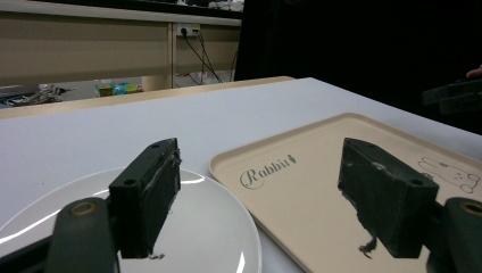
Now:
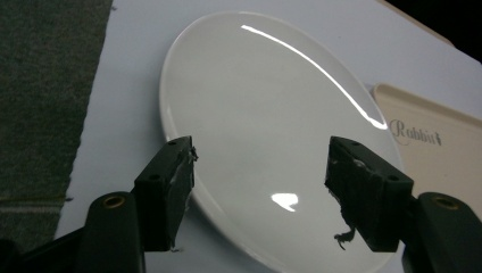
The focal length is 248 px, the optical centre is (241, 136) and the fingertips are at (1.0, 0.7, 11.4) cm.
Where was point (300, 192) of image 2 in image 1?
out of view
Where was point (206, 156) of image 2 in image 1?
out of view
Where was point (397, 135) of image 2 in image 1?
[250, 184]
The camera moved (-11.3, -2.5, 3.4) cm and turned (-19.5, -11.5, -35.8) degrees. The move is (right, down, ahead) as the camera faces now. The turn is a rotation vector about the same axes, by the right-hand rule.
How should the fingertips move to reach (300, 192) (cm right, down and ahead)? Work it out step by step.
Match in image 1: out of view, so can't triangulate
Depth ≈ 17.1 cm
Right of the camera = (x - centre x) · depth / focal length = (300 - 241) · 17.1 / 248 = 4.1 cm
Down from the camera = (y - centre y) · depth / focal length = (192 - 136) · 17.1 / 248 = 3.9 cm
Offset = (right, down, depth) - fingertips = (4.1, 3.9, 17.1) - (1.0, 0.7, 11.4) = (3.1, 3.2, 5.7) cm
If I closed now, would that point be between the fingertips? no
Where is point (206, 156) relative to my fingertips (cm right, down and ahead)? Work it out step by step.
Match in image 1: out of view, so can't triangulate
Depth ≈ 14.8 cm
Right of the camera = (x - centre x) · depth / focal length = (206 - 241) · 14.8 / 248 = -2.1 cm
Down from the camera = (y - centre y) · depth / focal length = (156 - 136) · 14.8 / 248 = 1.2 cm
Offset = (right, down, depth) - fingertips = (-2.1, 1.2, 14.8) - (1.0, 0.7, 11.4) = (-3.1, 0.5, 3.4) cm
If I closed now, would that point be between the fingertips? no
